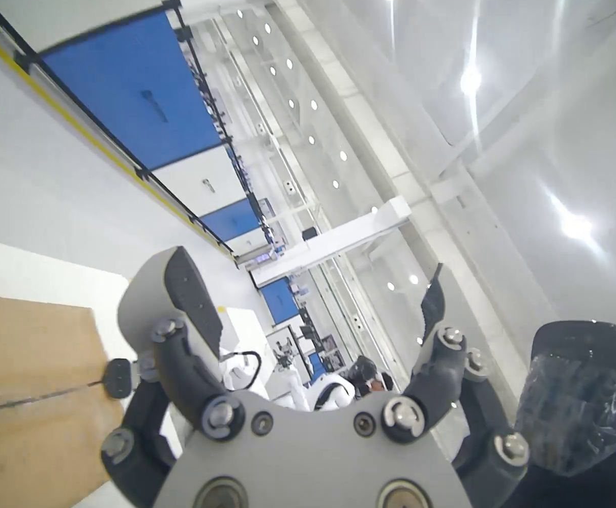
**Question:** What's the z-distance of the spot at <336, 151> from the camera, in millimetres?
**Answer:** 6308 millimetres

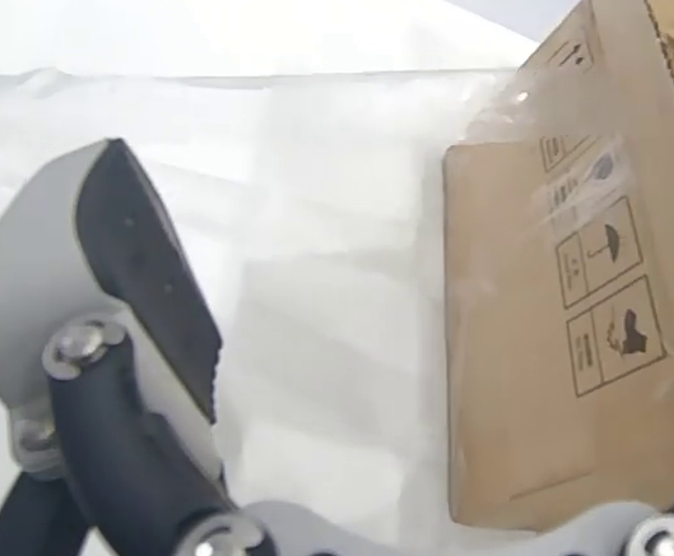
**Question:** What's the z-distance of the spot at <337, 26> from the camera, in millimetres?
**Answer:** 448 millimetres

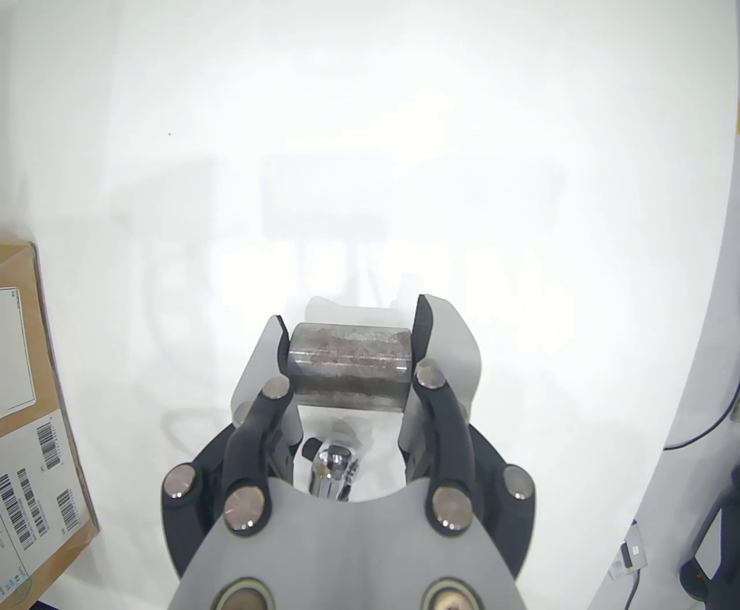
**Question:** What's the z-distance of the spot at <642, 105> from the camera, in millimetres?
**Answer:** 114 millimetres

